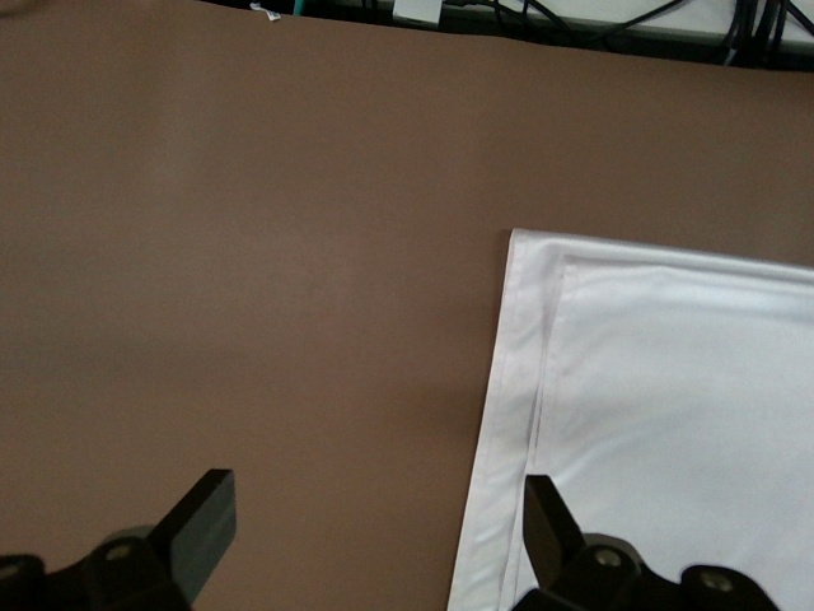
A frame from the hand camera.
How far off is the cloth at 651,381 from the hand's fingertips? Approx. 30.6 centimeters.
